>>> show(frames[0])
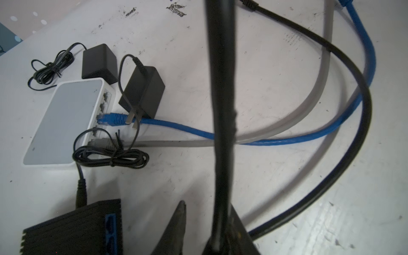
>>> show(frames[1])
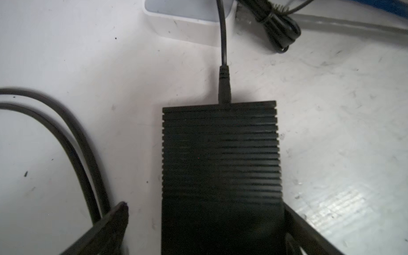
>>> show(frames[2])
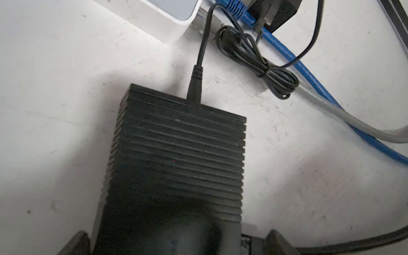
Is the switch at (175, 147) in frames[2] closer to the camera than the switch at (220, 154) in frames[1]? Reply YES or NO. NO
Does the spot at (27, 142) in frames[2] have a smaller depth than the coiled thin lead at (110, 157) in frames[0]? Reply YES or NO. YES
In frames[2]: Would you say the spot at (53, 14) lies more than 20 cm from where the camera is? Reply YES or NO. NO
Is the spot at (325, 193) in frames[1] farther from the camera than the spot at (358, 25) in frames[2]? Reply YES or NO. NO
